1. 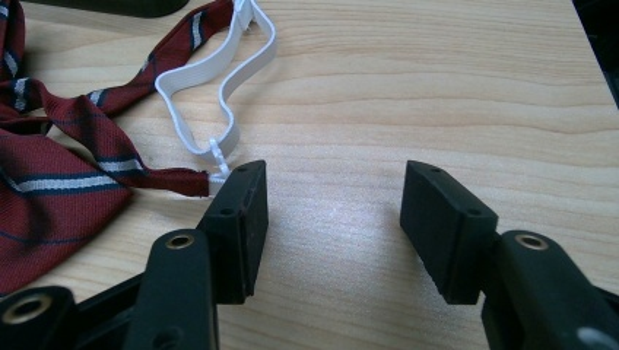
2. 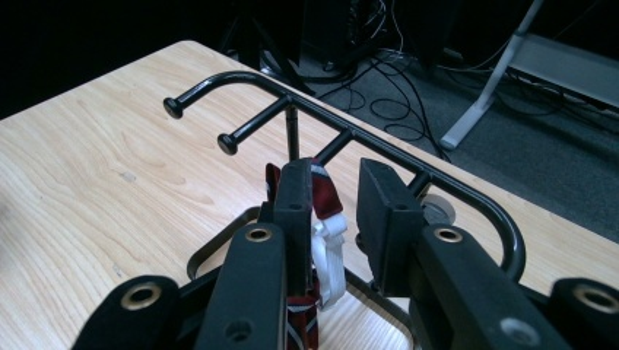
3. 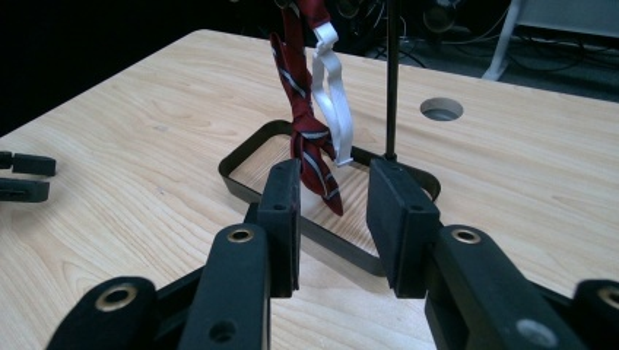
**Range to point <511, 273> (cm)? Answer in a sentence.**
Its depth is about 5.9 centimeters.

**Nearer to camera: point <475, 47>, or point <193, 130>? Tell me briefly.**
Point <193, 130>, by the look of it.

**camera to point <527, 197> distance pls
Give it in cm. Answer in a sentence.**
It's roughly 28.2 centimeters from the lens.

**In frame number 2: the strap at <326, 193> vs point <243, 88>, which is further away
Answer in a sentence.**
Point <243, 88> lies farther out.

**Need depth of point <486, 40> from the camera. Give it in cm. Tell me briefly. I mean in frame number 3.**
Maybe 166.4 centimeters.

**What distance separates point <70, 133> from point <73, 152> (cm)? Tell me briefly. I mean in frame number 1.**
approx 1.3 centimeters

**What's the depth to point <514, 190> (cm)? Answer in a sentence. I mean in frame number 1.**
The camera is 11.7 centimeters from point <514, 190>.

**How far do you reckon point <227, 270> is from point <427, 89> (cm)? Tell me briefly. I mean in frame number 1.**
Just about 11.6 centimeters.

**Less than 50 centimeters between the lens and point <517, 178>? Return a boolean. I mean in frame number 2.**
false

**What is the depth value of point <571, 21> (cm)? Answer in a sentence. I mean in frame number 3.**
It's 122.6 centimeters away.

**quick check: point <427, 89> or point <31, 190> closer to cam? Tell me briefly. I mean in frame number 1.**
Point <31, 190>, it seems.

